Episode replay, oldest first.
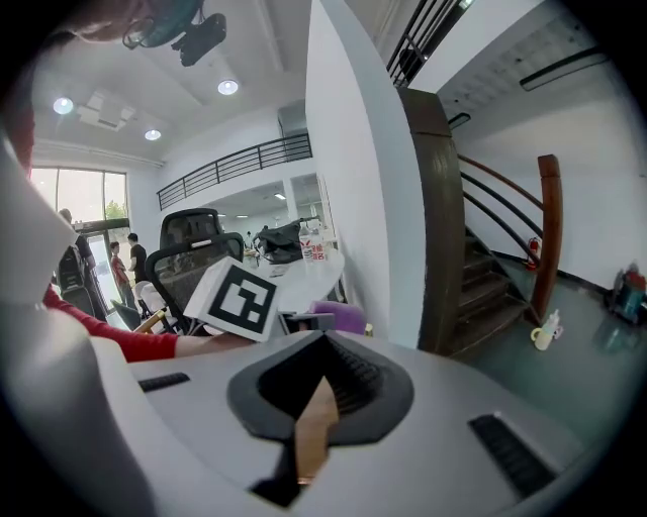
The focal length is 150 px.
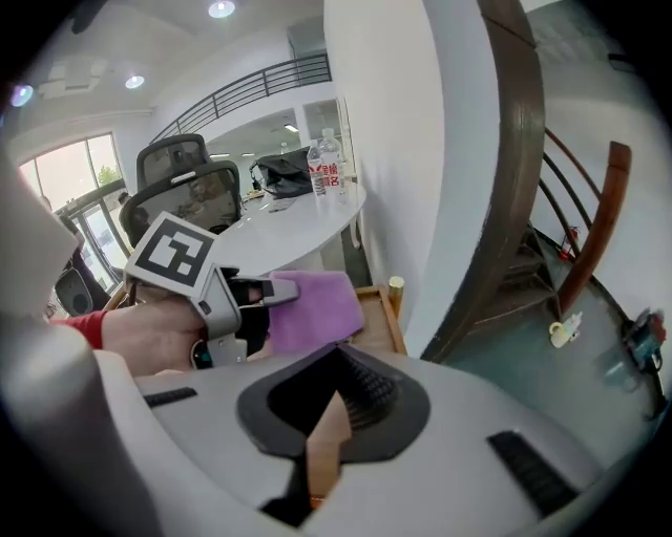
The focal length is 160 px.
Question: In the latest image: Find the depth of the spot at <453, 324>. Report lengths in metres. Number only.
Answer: 0.36

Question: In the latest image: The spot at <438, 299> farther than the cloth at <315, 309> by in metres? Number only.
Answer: 0.09

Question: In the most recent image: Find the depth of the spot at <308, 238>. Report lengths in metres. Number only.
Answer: 0.31

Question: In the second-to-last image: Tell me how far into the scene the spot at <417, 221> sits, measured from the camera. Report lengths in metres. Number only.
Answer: 0.32

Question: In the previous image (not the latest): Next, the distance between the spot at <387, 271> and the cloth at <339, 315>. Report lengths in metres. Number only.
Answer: 0.18

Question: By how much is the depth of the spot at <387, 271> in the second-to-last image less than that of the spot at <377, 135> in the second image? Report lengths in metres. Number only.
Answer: 0.06

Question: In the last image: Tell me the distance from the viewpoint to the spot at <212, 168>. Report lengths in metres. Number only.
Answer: 0.47

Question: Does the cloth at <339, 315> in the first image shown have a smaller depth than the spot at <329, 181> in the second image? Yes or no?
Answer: yes

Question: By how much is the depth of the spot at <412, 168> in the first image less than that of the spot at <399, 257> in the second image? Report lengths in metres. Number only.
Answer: 0.12

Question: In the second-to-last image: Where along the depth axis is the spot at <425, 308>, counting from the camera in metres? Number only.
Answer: 0.36

